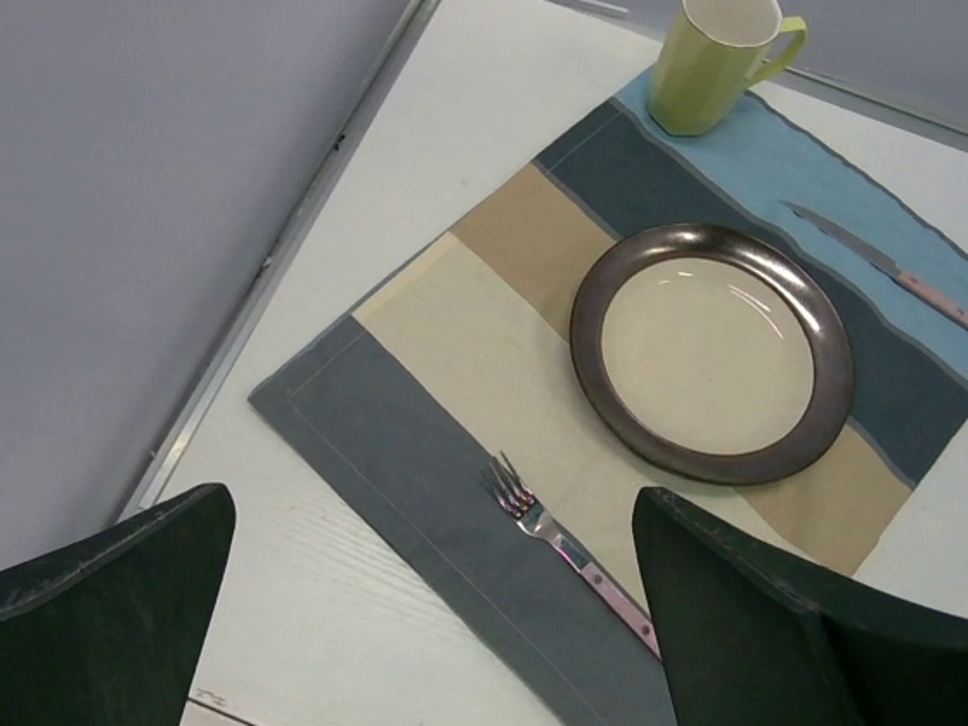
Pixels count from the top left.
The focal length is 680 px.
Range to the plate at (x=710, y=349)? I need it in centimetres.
53.0
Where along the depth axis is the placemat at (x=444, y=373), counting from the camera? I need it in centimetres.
51.5
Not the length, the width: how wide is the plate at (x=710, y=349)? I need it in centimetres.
21.9
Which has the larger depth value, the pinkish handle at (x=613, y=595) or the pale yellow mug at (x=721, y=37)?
pale yellow mug
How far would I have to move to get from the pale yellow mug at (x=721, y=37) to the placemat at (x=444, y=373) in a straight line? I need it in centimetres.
36.8
